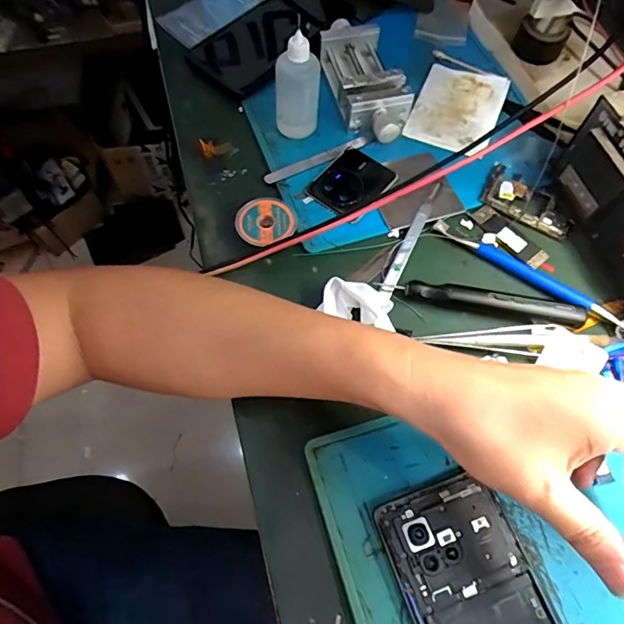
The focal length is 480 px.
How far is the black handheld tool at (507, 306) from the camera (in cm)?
33.7
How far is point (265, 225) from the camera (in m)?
0.35
